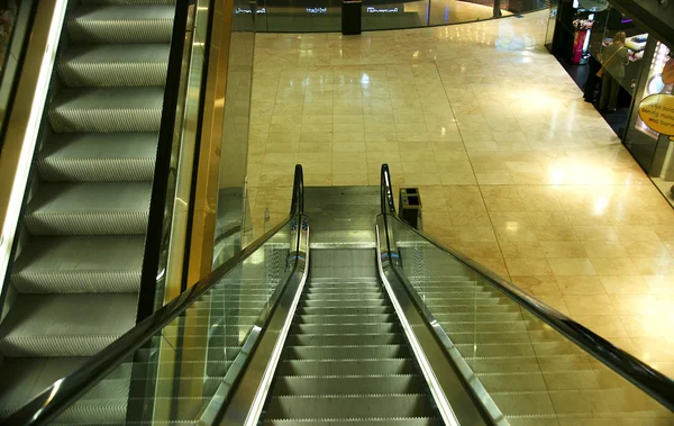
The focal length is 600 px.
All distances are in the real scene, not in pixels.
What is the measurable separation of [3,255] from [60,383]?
226cm

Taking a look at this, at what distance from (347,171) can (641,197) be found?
476 cm

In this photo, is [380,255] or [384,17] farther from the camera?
[384,17]

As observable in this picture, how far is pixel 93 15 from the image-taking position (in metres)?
4.75

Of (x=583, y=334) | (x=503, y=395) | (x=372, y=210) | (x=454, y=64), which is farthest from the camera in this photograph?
(x=454, y=64)

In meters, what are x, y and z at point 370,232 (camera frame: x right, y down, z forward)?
(0.48, 0.28, 8.65)

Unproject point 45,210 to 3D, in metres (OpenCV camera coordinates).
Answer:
(-1.82, -0.01, 3.71)

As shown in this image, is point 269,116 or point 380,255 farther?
point 269,116

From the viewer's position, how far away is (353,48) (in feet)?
50.1

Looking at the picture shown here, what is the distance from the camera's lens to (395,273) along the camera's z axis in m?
6.78

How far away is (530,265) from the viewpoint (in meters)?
8.05

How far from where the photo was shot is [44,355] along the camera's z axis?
3.37 m

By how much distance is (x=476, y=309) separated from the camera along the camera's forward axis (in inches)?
144

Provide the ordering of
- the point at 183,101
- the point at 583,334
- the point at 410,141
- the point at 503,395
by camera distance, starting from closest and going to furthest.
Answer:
the point at 583,334
the point at 503,395
the point at 183,101
the point at 410,141

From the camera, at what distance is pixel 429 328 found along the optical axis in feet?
14.2

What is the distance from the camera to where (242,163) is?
6.43 m

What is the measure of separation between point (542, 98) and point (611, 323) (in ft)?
22.5

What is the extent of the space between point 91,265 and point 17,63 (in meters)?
1.39

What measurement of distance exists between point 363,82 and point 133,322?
35.2ft

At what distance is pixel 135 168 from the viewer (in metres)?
4.01

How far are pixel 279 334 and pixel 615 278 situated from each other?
5202 mm

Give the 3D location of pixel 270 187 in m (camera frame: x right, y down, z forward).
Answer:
(-1.12, -0.43, 9.94)
